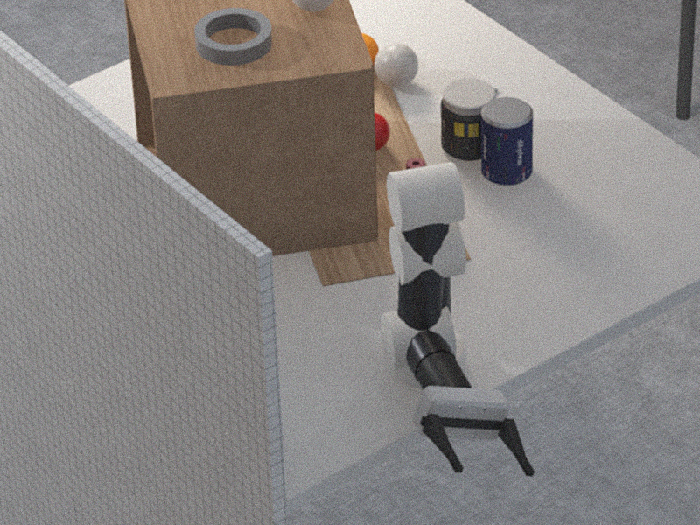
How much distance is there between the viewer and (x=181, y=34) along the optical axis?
3.976 metres

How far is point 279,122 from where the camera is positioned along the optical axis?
3922 mm

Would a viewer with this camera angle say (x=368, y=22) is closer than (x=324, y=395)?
No

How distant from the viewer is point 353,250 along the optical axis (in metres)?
4.063

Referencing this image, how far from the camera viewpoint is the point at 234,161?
12.947 feet

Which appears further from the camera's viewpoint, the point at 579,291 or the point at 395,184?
the point at 579,291

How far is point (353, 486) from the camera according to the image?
15.896 ft

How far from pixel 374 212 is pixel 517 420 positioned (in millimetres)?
1009

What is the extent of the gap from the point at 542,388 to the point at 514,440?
140.2cm

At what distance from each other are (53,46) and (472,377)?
2.269 m

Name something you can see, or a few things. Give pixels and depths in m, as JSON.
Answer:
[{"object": "can", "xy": [507, 141], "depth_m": 4.122}, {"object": "jar", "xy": [464, 117], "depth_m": 4.176}]

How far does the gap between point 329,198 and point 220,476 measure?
0.476 metres

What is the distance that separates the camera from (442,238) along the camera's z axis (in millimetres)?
3706

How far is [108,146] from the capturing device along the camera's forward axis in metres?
3.613

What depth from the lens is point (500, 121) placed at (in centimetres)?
411.3

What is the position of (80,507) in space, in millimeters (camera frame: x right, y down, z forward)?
(-389, 354, 4193)

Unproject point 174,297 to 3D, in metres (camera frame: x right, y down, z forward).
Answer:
(-0.219, 0.044, 3.635)

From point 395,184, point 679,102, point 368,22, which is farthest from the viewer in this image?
point 679,102
